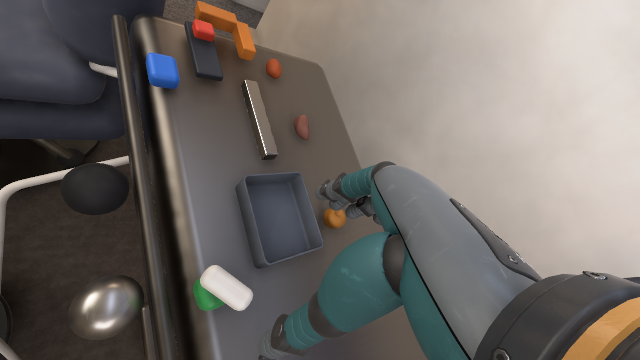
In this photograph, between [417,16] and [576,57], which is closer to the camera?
[576,57]

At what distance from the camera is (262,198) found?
470 millimetres

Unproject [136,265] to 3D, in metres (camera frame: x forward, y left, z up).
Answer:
(1.197, 0.863, -0.402)

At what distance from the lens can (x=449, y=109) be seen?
1.075 meters

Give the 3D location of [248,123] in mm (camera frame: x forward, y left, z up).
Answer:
(524, 147, 116)

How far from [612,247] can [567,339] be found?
1.103 metres

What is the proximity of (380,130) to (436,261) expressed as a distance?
1325 millimetres

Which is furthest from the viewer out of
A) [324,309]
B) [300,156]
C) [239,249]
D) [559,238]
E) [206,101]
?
[559,238]

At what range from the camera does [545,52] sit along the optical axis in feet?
2.749

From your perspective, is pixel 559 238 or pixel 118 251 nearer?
pixel 559 238

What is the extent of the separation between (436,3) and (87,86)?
4.184 ft

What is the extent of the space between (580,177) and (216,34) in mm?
1122

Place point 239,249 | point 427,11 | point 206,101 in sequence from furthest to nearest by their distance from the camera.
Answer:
1. point 427,11
2. point 206,101
3. point 239,249

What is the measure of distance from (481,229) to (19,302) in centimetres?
152.8

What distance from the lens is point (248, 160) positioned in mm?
488

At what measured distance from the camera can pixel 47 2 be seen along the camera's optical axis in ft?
1.705

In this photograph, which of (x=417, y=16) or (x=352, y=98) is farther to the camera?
(x=352, y=98)

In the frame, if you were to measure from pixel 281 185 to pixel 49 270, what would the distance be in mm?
1196

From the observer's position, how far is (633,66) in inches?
27.77

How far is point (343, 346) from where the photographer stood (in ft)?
1.480

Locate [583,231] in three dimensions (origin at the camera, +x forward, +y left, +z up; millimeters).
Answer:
(803, -832, -163)

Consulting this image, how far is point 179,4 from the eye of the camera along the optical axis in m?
1.985

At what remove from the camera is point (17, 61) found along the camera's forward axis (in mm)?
549
